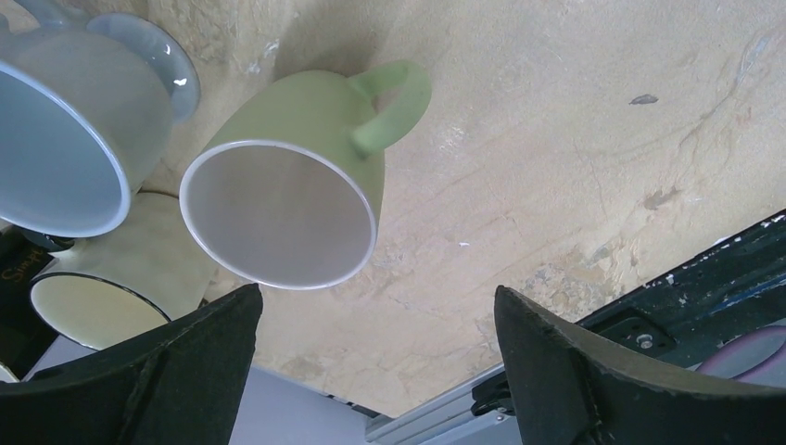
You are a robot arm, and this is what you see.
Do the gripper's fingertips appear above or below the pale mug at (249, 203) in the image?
below
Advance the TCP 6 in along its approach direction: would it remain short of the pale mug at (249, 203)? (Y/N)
N
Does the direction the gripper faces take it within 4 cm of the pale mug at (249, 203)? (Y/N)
N
